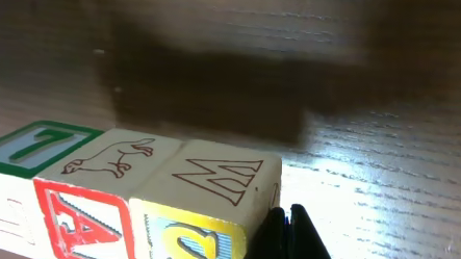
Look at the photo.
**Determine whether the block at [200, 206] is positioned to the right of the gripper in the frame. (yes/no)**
No.

